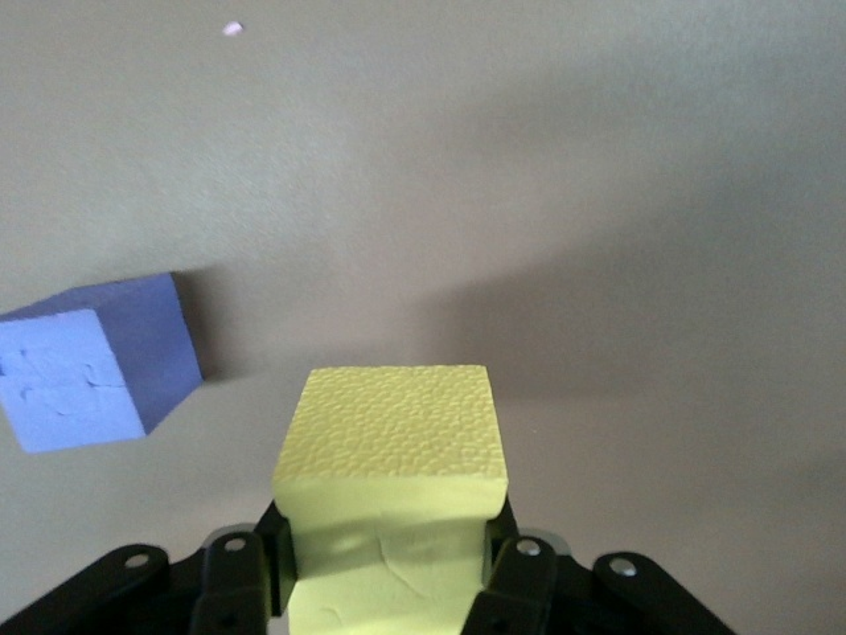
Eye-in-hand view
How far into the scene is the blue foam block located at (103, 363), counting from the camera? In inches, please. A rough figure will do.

8 inches.

